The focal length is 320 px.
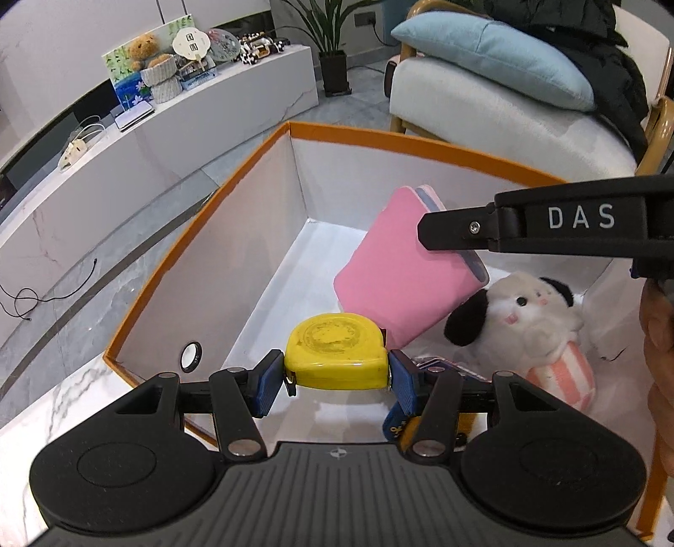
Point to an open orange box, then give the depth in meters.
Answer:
(202, 219), 0.178 meters

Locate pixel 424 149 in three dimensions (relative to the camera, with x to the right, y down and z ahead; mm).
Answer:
(62, -95, 205)

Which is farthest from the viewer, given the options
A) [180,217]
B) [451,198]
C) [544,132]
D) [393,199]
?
[180,217]

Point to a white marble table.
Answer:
[63, 404]

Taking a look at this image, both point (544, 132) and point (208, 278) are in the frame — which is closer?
point (208, 278)

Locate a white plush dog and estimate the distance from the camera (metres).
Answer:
[527, 320], 0.171 metres

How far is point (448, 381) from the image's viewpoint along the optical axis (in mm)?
97

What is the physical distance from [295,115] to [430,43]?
87.6 centimetres

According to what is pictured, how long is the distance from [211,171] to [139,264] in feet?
1.507

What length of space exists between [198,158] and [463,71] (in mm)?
991

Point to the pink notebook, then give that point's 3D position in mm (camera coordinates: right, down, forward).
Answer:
(392, 278), at (31, -2, 181)

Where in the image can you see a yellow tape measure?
[336, 351]

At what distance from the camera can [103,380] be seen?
0.241 meters

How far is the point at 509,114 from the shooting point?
0.473 m

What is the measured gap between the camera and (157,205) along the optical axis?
1.030m

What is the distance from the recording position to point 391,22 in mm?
1428

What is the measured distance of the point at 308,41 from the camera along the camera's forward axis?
3.945 feet

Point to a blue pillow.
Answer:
[493,55]

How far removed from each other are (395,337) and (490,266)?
148 millimetres

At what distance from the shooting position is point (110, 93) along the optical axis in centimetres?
84.2

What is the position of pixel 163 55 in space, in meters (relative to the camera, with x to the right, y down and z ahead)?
(-0.639, -0.832, 0.790)

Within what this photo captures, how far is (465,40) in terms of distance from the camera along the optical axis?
0.442m

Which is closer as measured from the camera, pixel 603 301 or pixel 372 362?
pixel 372 362
